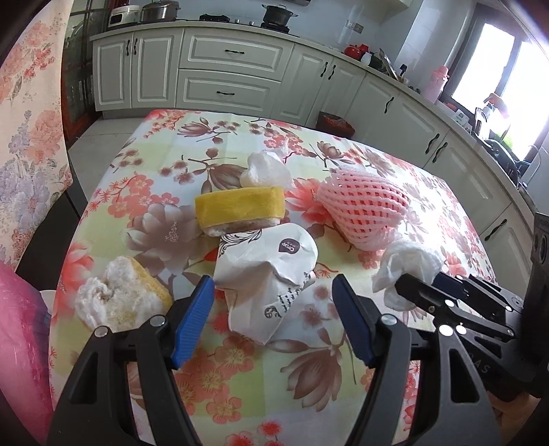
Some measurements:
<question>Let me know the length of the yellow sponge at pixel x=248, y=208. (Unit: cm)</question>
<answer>6.4</answer>
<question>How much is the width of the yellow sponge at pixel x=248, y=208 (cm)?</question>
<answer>2.9</answer>
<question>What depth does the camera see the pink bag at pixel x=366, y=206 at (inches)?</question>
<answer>7.1</answer>
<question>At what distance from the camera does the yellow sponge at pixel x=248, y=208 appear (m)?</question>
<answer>0.144</answer>
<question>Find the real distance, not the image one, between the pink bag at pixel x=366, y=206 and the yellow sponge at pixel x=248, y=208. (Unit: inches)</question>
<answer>4.3</answer>
